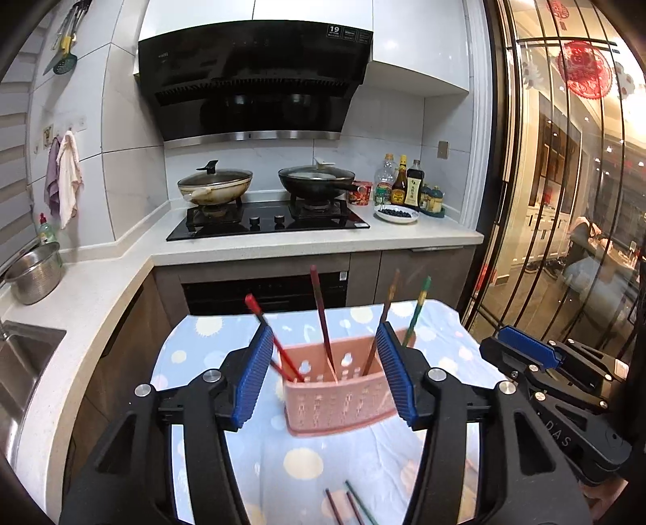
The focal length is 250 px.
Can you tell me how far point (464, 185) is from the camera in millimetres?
1018

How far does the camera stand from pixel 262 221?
930mm

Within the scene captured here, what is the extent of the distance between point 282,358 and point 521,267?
3.11m

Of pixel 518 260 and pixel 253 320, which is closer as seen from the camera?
pixel 253 320

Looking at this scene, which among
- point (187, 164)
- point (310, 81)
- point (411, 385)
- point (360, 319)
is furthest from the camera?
point (187, 164)

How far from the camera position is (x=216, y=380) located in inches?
2.88

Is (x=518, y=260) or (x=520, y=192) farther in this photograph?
(x=518, y=260)

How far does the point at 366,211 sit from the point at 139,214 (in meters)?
1.00

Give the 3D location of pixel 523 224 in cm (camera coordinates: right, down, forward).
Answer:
(198.8, -37.0, 186.1)

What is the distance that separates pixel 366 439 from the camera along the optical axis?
0.30 m

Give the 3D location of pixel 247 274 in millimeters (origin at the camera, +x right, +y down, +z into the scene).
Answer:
(-248, 42, 785)

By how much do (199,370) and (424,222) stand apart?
1016 millimetres

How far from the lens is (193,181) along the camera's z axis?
32.57 inches

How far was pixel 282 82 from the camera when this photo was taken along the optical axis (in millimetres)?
793

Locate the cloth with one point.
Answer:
[350, 505]

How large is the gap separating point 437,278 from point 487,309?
1.210 feet

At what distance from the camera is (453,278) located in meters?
1.04

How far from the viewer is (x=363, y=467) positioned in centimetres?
25.3
